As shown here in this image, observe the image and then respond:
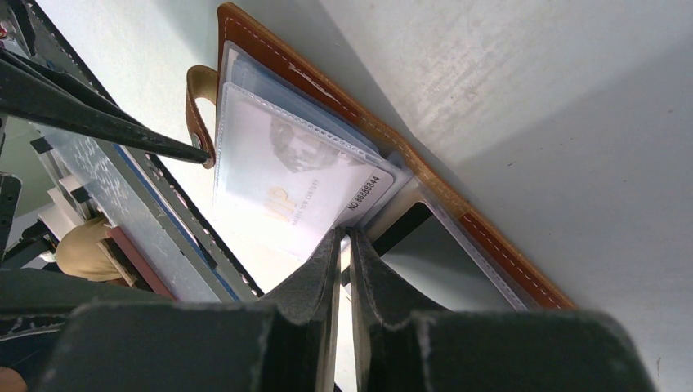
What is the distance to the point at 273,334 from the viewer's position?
0.109 ft

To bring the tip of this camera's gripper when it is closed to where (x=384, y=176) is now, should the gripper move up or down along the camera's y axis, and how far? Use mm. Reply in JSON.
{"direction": "up", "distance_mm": 23}

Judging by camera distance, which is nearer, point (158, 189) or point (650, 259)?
point (650, 259)

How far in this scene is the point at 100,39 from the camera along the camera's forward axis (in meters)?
0.23

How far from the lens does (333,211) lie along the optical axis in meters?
0.14

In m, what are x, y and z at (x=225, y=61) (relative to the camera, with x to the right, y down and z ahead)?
(-0.040, -0.044, 0.115)

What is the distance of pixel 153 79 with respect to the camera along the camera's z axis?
211 mm

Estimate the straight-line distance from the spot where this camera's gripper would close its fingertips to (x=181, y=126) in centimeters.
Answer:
13.9

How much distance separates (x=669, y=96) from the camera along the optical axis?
0.210 feet

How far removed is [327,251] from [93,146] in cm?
42.7

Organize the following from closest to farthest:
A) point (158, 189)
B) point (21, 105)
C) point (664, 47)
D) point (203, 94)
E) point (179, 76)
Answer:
point (664, 47)
point (21, 105)
point (203, 94)
point (179, 76)
point (158, 189)

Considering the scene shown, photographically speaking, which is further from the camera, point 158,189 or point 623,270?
point 158,189

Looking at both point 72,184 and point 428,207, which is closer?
point 428,207

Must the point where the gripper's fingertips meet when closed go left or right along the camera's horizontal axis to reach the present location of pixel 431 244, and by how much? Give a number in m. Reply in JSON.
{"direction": "right", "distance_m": 0.029}

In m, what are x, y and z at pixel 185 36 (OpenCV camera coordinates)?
(-0.076, -0.073, 0.161)

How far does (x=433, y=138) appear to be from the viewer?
4.04 inches

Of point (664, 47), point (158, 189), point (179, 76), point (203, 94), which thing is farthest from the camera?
point (158, 189)

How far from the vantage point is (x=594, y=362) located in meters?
0.03

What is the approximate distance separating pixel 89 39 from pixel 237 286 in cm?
22.8

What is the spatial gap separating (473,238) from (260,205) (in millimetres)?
87

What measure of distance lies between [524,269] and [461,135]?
43 millimetres

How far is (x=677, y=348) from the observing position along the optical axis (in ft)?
0.29

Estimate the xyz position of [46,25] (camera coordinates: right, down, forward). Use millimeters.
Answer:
(-253, -142, 291)

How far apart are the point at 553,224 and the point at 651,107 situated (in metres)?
0.04

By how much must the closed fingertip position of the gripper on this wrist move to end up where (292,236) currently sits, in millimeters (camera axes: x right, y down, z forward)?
(-24, 2, 13)

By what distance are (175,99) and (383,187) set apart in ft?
0.51

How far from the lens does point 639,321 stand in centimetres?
9.1
